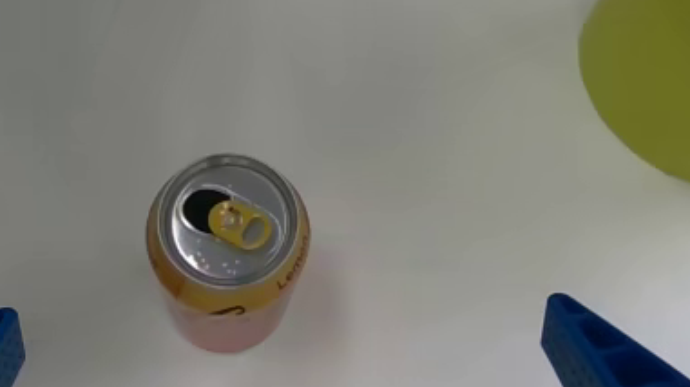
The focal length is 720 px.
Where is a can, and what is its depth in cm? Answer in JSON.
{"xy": [229, 252], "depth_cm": 26.9}
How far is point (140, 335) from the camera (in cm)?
36.6
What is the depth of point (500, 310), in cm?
39.5
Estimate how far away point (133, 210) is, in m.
0.40
